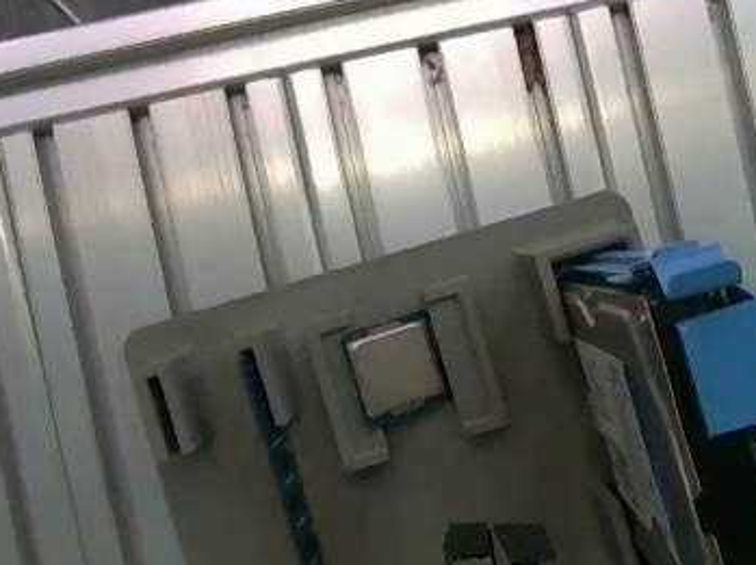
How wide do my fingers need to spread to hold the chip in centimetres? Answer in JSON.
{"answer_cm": 3.1}
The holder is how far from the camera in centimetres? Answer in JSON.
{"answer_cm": 33.5}
